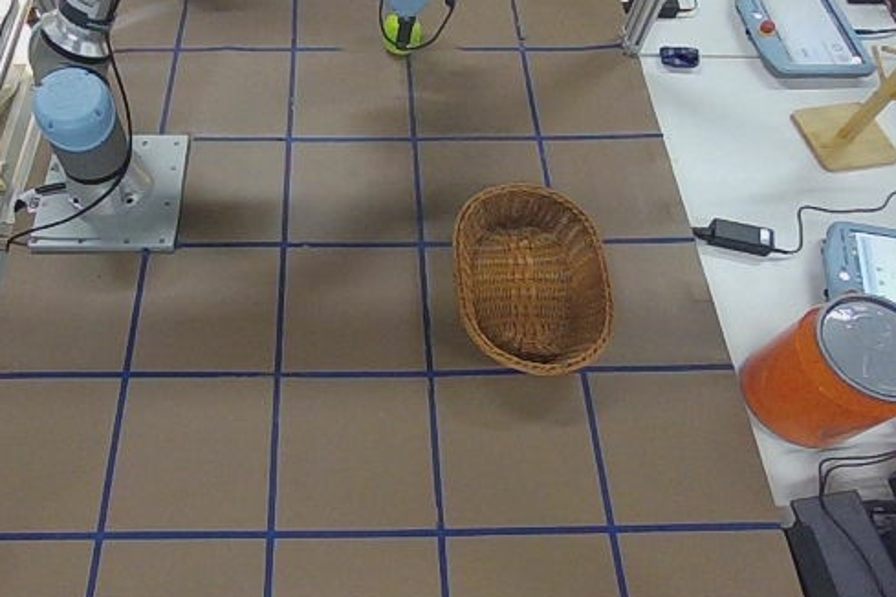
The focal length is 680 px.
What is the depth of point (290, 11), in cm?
148.3
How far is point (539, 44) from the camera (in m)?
1.424
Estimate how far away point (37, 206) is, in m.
1.214
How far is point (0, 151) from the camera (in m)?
2.315
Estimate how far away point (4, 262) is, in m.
1.172
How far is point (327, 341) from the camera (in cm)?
109.0
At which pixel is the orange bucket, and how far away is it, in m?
(847, 367), 0.920 m
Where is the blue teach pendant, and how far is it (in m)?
(796, 32), 1.515 m
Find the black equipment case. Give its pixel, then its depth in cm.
(865, 568), 90.2 cm
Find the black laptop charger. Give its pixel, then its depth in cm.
(753, 238), 124.7 cm
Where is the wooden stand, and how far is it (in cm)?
(856, 134), 136.3 cm
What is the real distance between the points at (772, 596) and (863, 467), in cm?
31.6
